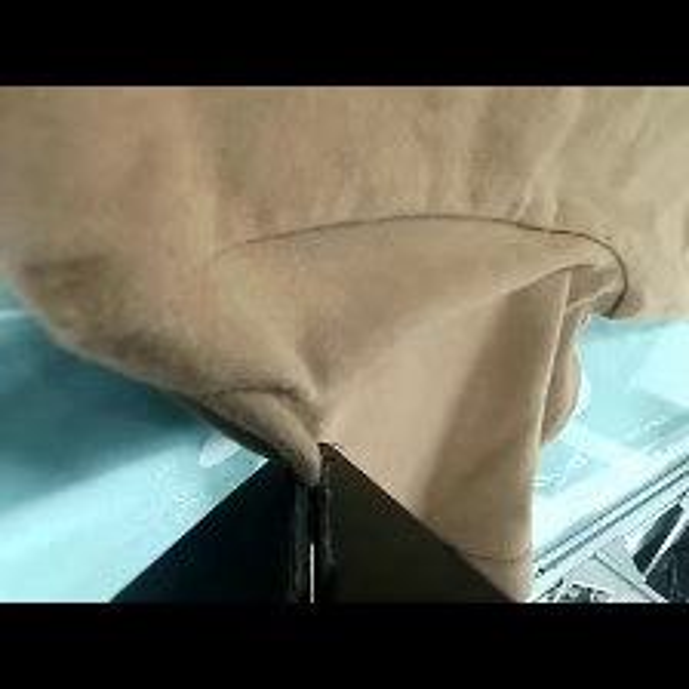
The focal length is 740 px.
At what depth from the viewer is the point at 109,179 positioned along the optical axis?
4.35 inches

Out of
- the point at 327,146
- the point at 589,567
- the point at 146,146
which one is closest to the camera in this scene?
the point at 146,146

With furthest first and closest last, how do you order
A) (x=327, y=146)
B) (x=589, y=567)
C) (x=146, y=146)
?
(x=589, y=567), (x=327, y=146), (x=146, y=146)

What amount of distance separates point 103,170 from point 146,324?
0.088 feet

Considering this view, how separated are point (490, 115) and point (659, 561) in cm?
57.3

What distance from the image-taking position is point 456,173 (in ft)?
0.56

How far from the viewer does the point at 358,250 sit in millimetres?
163

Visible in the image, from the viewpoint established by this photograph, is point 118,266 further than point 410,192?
No

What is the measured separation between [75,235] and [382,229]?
0.251 feet

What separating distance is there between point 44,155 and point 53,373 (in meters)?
0.04

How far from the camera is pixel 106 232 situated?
114 mm

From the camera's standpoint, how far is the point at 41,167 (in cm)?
10.4

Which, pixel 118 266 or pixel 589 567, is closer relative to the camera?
pixel 118 266

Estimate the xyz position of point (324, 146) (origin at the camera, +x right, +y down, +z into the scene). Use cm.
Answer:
(0.1, -4.0, 14.0)

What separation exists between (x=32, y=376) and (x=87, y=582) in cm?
6.0

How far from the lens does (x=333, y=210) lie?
14.8cm

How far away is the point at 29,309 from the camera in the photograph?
4.49 inches

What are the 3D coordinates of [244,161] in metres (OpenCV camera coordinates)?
(-0.013, -0.034, 0.129)

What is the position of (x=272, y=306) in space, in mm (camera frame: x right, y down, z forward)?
(-10, -10, 148)

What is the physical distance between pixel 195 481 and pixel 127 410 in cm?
3.2

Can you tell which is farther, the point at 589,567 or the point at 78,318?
the point at 589,567

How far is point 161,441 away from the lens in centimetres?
15.0

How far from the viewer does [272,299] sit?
147 millimetres
